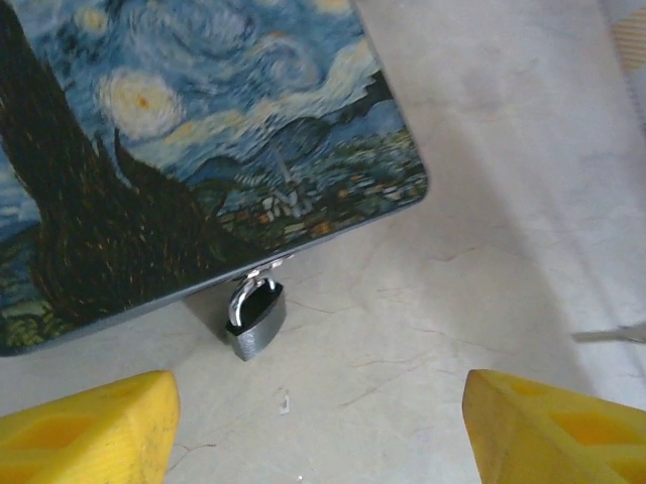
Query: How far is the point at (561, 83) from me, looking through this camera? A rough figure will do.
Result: Estimated at 46 centimetres.
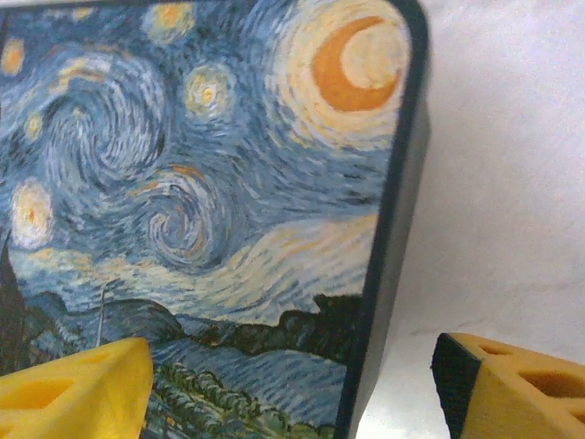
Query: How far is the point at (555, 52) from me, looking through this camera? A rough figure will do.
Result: Estimated at 12 centimetres.
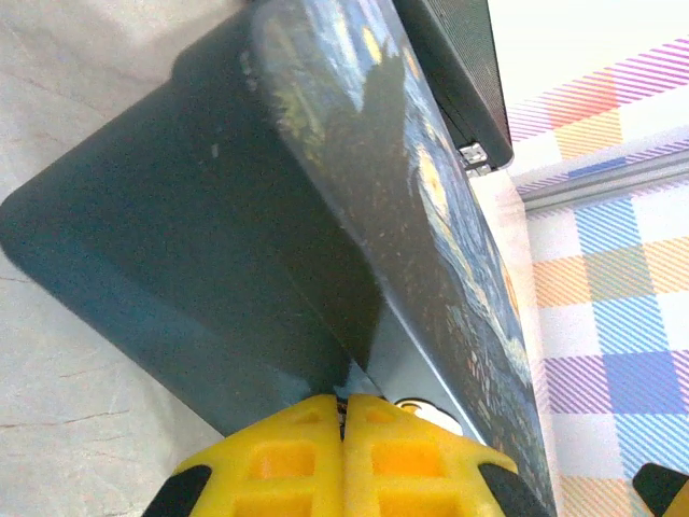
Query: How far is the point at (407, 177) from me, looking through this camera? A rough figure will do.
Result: Estimated at 10 centimetres.
